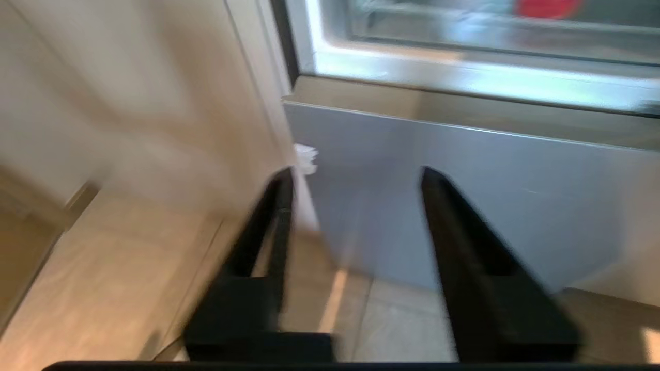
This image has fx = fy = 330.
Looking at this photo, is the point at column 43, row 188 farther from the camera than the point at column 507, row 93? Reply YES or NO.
YES
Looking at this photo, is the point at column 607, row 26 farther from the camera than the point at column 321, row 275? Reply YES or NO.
NO
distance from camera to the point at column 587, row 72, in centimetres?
42.3
